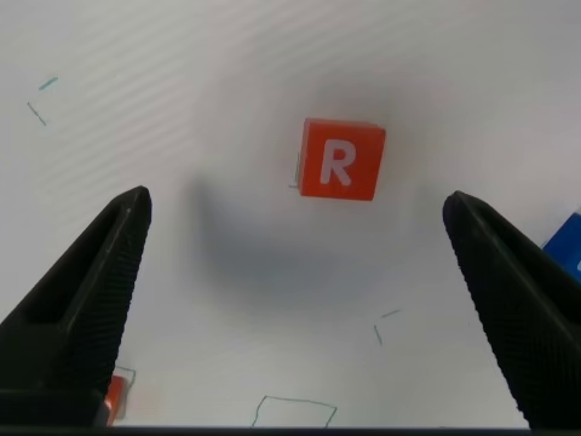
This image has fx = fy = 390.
the spot at (408, 176) depth value: 17cm
the spot at (16, 96) camera depth: 15cm
the spot at (165, 208) distance from viewpoint: 17cm
distance between the spot at (165, 208) and the spot at (340, 67): 9cm
the spot at (452, 177) observed depth: 18cm
viewer distance to the spot at (208, 176): 16cm
